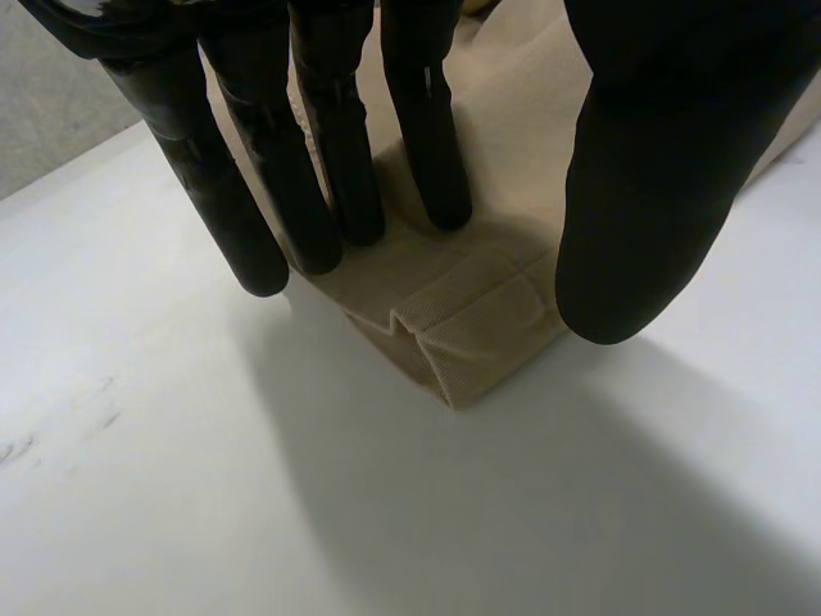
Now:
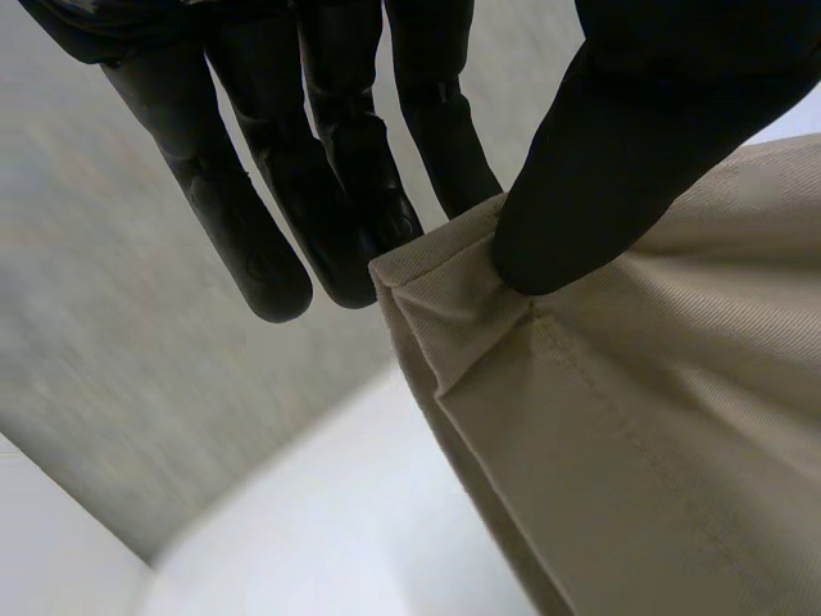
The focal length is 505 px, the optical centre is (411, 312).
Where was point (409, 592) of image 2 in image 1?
[102, 241]
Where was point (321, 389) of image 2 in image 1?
[93, 106]
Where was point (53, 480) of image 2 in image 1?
out of view
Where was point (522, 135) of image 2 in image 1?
out of view
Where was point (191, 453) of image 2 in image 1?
out of view
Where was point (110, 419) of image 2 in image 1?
out of view
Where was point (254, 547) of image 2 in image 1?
out of view
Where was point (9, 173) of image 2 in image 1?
out of view
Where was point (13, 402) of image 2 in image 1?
out of view
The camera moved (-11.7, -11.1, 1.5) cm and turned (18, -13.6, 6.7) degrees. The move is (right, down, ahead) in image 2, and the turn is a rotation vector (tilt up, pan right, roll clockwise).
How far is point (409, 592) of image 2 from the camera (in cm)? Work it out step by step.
Same point in image 1: (102, 241)
Lens distortion: small
With the camera's turn undone = (102, 241) rotated by (-18, 13.6, -6.7) degrees = (249, 427)
Disparity in y = 427 − 592 = -165 px
Pixels from centre = 427 − 312 = 115 px
Depth = (focal length × move down − pixels from centre × move ahead) ÷ disparity = (505 × (-11.1) − 115 × 1.5) ÷ (-165) = (-5605.5 − 172.5) ÷ (-165) = -5778 ÷ (-165) = 35.0 cm
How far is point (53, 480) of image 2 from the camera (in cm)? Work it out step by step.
Same point in image 1: out of view, so can't triangulate
Depth ≈ 62.2 cm
